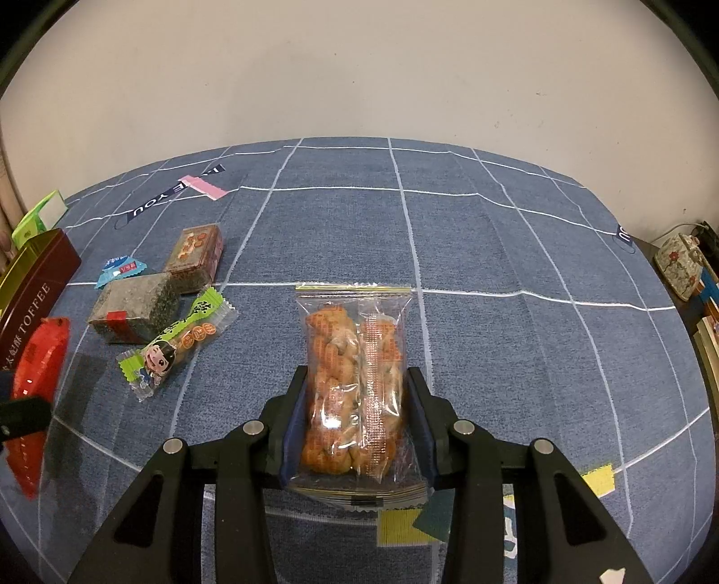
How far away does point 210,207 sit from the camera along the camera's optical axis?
0.23 metres

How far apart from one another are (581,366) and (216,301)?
227mm

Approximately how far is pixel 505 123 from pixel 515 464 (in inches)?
17.16

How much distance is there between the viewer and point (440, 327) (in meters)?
0.15

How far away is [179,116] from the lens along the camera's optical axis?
0.996 feet

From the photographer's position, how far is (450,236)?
7.86 inches

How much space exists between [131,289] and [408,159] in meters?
0.31

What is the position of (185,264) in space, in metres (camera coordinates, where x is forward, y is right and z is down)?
(0.147, -0.108, -0.025)

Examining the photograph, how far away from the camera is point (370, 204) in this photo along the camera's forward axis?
224 millimetres

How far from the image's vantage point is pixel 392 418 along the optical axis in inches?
3.89

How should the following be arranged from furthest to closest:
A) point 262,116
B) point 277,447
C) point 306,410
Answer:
1. point 262,116
2. point 306,410
3. point 277,447

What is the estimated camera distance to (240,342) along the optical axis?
0.457ft

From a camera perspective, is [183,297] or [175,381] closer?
[175,381]

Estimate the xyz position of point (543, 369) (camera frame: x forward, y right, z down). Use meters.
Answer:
(0.128, 0.105, 0.037)

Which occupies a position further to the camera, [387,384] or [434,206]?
[434,206]

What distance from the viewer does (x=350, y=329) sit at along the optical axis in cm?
11.8

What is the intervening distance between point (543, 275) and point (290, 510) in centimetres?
22.0
